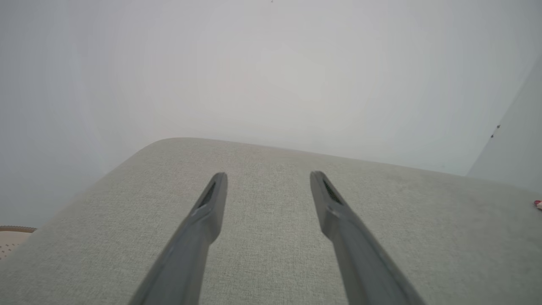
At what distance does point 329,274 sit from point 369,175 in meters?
0.21

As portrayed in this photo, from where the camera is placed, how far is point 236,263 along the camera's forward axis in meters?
0.23

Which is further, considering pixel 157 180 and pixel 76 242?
pixel 157 180

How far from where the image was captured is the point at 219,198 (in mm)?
87

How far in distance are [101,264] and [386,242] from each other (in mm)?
341

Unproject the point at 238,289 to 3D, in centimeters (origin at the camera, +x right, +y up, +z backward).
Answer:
(-3.4, -14.8, -21.3)

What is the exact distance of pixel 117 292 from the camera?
20.2cm

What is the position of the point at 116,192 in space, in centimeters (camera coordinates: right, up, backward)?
(-25.0, -7.2, -32.8)

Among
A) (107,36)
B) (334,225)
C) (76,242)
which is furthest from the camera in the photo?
(107,36)

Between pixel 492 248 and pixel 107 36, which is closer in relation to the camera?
pixel 492 248

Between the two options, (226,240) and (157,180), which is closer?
(226,240)

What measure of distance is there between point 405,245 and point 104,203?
0.43 m

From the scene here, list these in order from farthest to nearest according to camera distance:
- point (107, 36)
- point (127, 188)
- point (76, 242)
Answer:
1. point (107, 36)
2. point (127, 188)
3. point (76, 242)

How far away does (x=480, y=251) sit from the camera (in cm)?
25.3

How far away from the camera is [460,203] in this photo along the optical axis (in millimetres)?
323

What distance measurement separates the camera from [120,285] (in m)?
0.21

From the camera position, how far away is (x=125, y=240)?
0.25 m

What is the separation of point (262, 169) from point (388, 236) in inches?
8.65

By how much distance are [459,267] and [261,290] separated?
23.9 centimetres

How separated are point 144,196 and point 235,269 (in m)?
0.19

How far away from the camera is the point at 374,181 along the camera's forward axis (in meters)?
0.36

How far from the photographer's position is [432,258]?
0.807 ft

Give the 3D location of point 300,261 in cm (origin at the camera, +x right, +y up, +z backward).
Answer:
(3.5, -13.2, -23.8)
